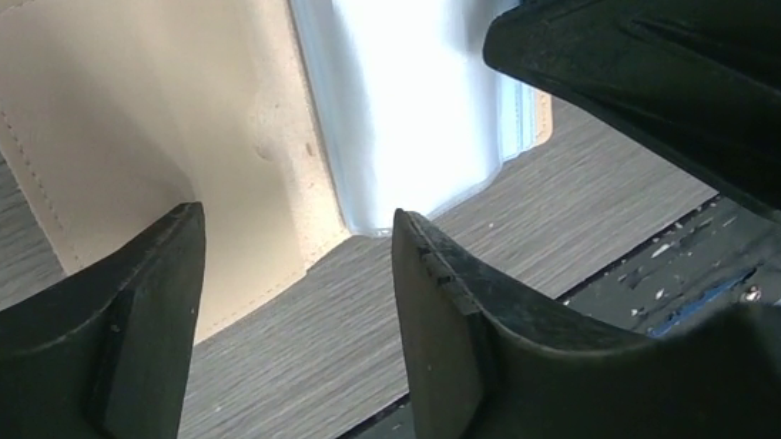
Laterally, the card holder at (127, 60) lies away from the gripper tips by 3.8 cm to the left.
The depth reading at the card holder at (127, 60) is 14.3 cm.
